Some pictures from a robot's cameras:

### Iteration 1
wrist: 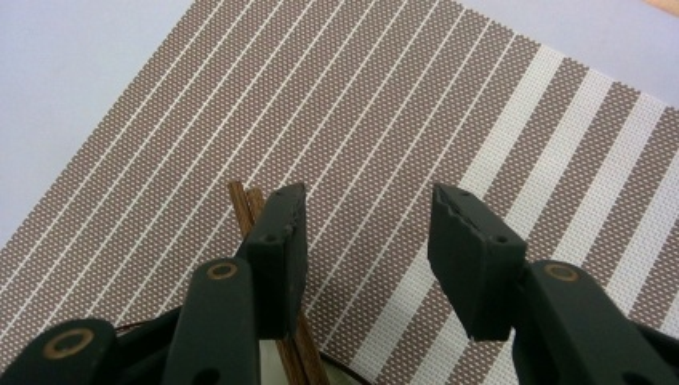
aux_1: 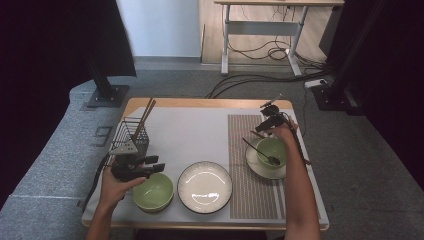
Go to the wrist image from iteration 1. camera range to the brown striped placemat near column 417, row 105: 15 cm

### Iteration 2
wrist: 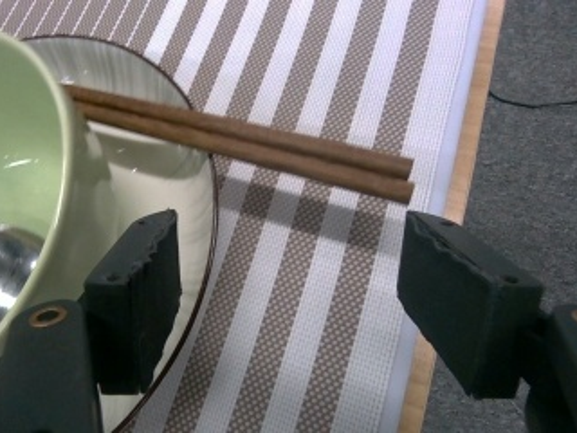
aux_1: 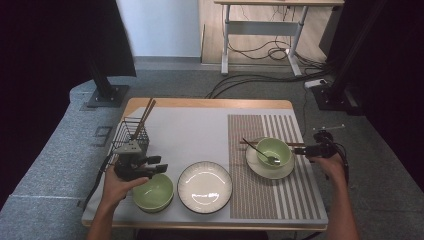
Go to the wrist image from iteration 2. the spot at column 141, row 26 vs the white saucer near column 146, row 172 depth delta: 4 cm
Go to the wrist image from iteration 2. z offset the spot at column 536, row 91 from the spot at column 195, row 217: 74 cm
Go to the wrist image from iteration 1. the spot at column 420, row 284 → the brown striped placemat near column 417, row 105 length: 8 cm
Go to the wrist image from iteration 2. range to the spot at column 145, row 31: 20 cm
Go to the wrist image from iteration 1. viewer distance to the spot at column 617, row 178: 14 cm
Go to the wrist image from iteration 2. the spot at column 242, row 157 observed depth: 13 cm
